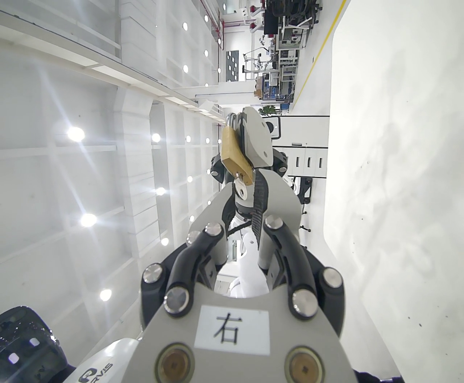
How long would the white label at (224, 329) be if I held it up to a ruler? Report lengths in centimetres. 2.7
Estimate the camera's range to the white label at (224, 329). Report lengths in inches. 2.5
